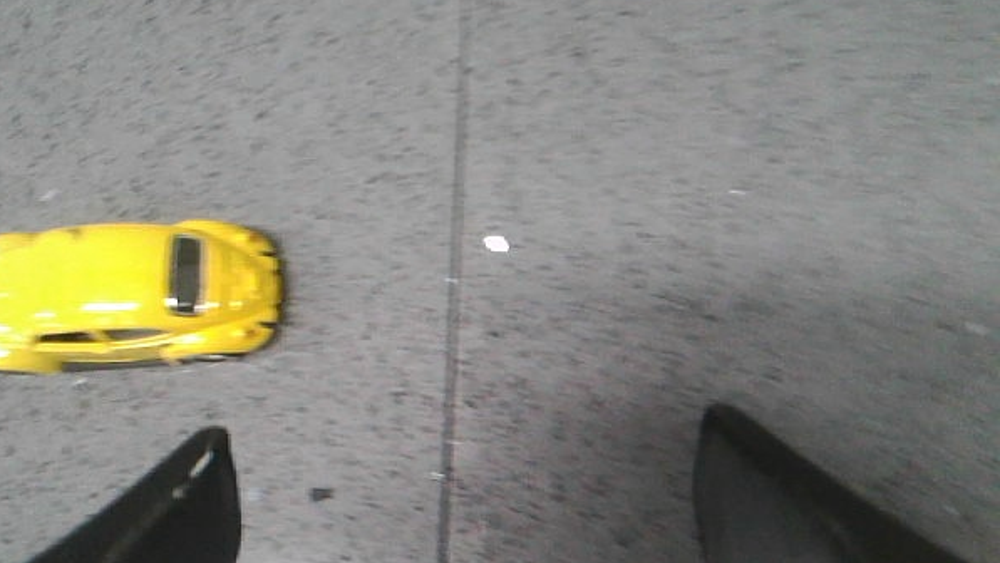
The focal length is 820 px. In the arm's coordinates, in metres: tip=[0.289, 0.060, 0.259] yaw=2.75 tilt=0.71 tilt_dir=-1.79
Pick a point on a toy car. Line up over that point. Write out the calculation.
Toy car: at (104, 294)
Spot straight below the gripper: (553, 517)
Offset right in the picture: about -0.132 m
Offset up in the picture: about 0.068 m
Picture right, in the arm's axes = (cos(yaw), sin(yaw)) = (cos(2.75), sin(2.75)) = (-0.924, 0.382)
Picture up, in the arm's axes = (-sin(yaw), cos(yaw)) = (-0.382, -0.924)
Move = offset right * picture right + offset up * picture up = -0.132 * (-0.924, 0.382) + 0.068 * (-0.382, -0.924) = (0.096, -0.113) m
Goal = tip + move = (0.289, 0.060) + (0.096, -0.113) = (0.385, -0.053) m
Distance to move = sqrt(0.096^2 + (-0.113)^2) = 0.148 m
Lined up before the move (within 0.02 m)? 0.148 >= 0.02, so no
